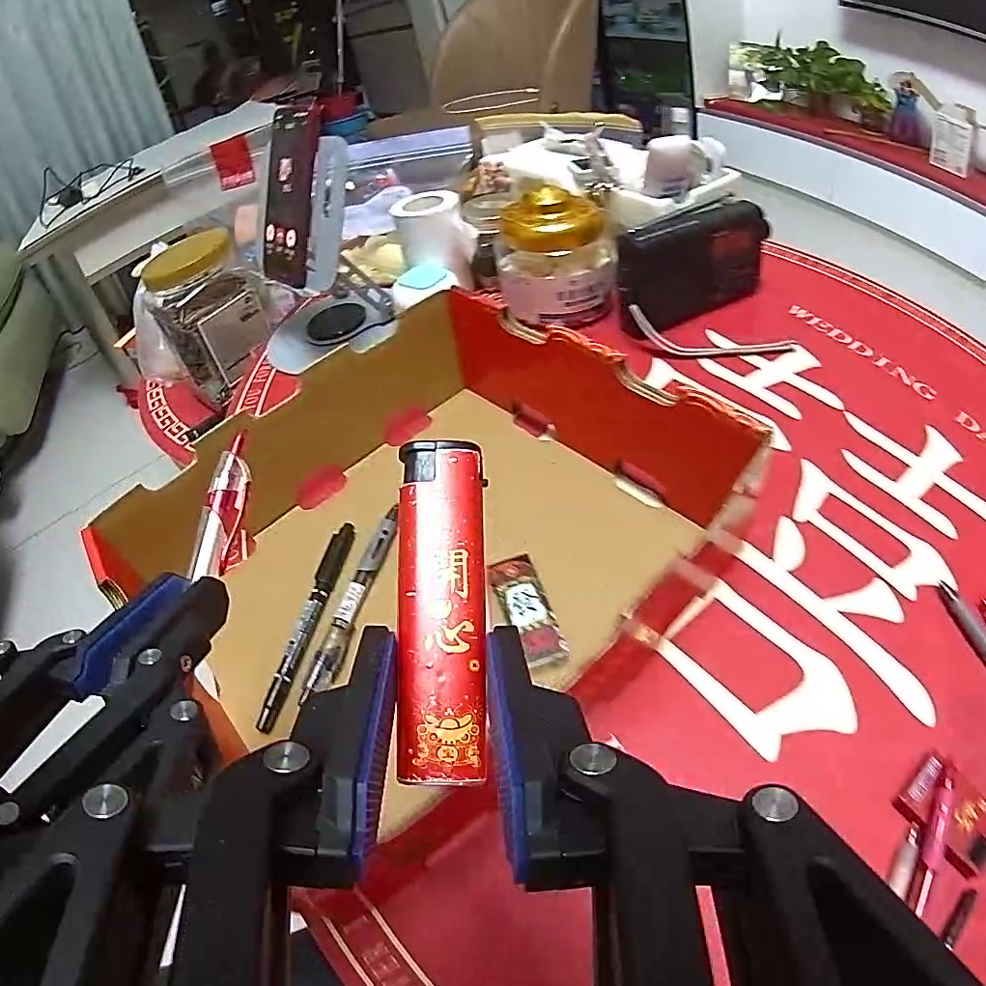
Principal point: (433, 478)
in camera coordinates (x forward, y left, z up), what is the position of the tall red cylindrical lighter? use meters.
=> (0.124, 0.000, -0.023)
